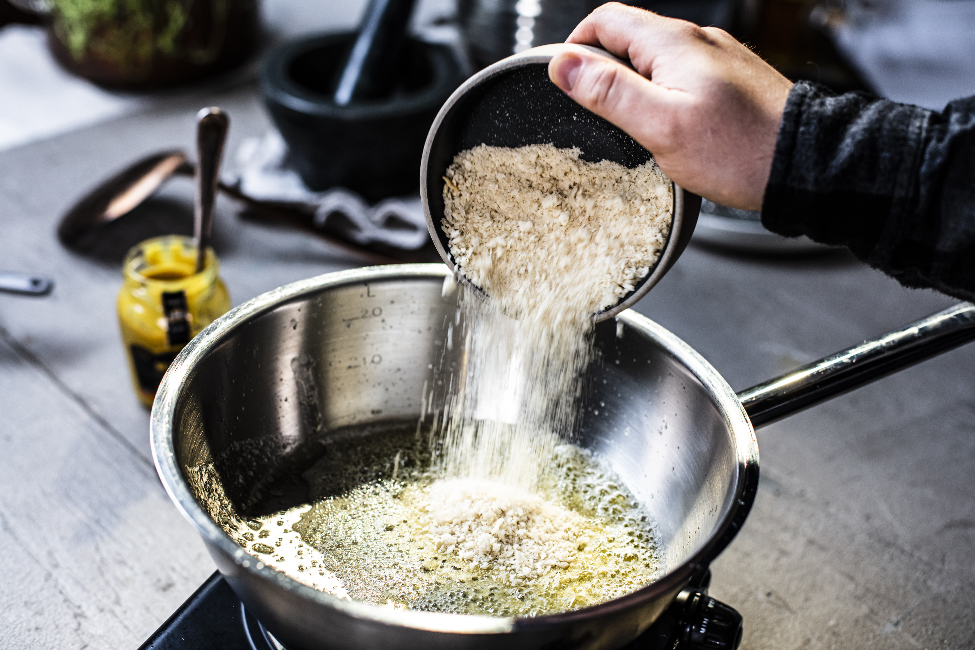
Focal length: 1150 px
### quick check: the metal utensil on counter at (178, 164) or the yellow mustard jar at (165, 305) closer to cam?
the yellow mustard jar

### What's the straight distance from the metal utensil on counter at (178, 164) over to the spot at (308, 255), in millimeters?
108 mm

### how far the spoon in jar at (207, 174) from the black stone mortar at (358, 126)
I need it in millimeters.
163 mm

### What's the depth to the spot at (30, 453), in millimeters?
620 mm

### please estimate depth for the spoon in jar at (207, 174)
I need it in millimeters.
649 mm

